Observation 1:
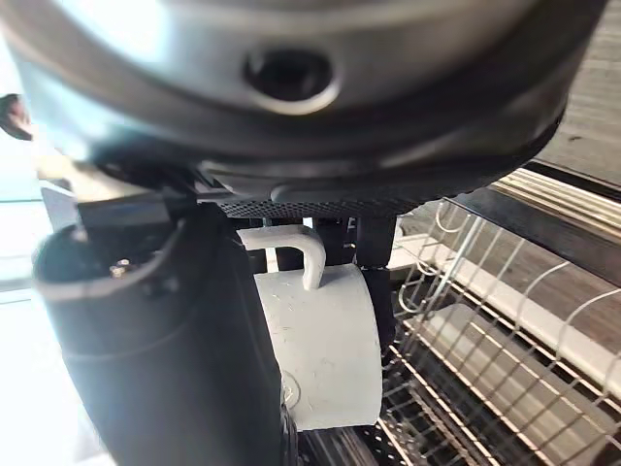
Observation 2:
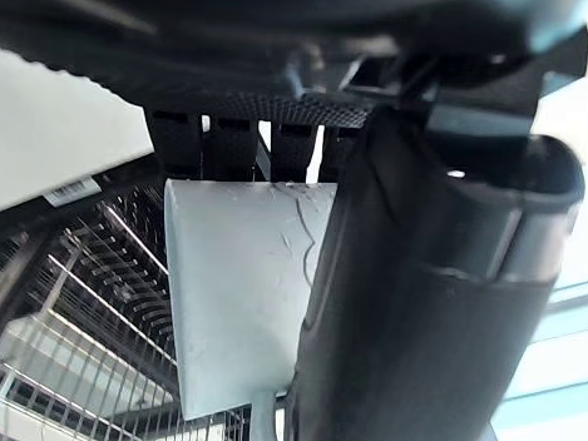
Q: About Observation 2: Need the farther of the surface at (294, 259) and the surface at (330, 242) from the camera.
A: The surface at (294, 259)
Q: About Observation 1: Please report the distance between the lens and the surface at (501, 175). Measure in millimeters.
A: 63 mm
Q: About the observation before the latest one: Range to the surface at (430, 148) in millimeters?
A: 53 mm
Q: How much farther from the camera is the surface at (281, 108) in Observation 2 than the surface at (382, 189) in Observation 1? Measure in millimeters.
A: 33 mm
